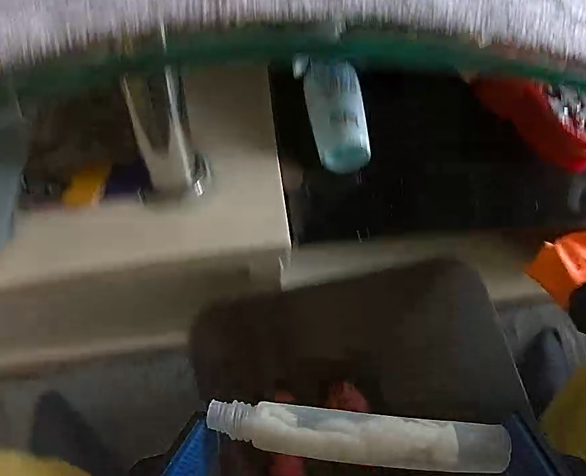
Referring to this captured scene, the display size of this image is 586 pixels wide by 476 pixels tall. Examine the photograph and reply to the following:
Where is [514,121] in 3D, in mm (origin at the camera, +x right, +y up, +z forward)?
(214, 125, 363)

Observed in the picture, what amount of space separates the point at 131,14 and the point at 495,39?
0.452 ft

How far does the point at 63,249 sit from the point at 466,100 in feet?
1.246

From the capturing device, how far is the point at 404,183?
31.8cm

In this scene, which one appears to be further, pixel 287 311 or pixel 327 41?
pixel 287 311

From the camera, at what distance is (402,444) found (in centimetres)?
9.7

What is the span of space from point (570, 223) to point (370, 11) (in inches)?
11.68

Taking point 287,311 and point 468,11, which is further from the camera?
point 287,311

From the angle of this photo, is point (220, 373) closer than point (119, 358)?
Yes

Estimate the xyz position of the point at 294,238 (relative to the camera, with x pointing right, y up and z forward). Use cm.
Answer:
(0.1, 0.0, 28.7)

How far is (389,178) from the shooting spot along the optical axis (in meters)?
0.319

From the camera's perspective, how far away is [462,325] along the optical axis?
0.241 metres

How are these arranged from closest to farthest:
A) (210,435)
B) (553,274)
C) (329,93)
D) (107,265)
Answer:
(210,435)
(553,274)
(107,265)
(329,93)

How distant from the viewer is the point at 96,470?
37.3 centimetres

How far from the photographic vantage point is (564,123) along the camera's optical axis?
317 mm

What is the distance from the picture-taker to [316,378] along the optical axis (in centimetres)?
22.2

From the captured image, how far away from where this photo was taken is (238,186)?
29.5cm

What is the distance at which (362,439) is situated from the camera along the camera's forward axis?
10.0 cm

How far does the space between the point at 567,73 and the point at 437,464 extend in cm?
16.5

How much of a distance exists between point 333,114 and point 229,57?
0.178 metres

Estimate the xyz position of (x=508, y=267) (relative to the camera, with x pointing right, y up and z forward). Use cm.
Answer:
(26.6, -3.0, 46.7)

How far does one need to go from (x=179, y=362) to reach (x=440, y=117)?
37.2cm

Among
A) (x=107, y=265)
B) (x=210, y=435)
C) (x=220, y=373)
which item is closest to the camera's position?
(x=210, y=435)
